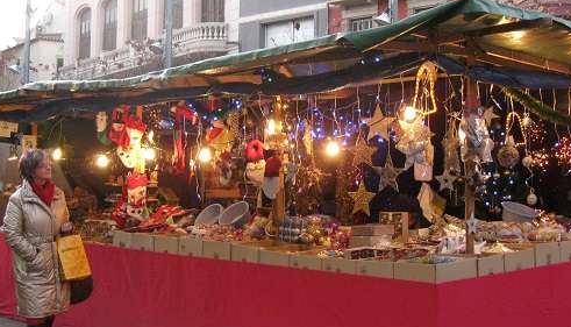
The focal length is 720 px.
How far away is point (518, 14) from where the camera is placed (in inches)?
172

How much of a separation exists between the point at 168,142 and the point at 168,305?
11.8 ft

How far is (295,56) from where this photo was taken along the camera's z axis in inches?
203

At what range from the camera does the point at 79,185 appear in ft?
33.9

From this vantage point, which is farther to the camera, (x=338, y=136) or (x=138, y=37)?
(x=138, y=37)

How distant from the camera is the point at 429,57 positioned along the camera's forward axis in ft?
16.5

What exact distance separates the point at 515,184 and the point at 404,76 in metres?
2.15

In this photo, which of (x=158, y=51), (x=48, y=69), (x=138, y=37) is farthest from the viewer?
(x=48, y=69)

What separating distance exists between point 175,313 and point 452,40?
334 centimetres

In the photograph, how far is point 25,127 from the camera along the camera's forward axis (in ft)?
31.6

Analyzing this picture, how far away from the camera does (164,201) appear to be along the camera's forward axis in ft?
32.9

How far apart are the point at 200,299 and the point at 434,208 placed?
8.61ft

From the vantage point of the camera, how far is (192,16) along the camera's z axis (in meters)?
28.2

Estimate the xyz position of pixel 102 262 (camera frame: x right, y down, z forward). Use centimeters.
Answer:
(-181, 98, 725)

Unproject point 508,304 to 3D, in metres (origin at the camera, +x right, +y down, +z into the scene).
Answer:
(1.56, 0.98, 4.98)

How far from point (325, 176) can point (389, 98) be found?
1134 millimetres

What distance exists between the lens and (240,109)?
778cm

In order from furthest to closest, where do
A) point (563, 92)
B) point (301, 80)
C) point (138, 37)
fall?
point (138, 37), point (563, 92), point (301, 80)

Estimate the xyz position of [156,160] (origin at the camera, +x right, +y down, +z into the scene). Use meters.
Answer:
(-1.57, -0.04, 8.90)

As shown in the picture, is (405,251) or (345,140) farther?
(345,140)

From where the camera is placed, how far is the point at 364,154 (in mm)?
7593

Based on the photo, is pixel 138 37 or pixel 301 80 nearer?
pixel 301 80

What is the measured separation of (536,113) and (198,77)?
3.14 m
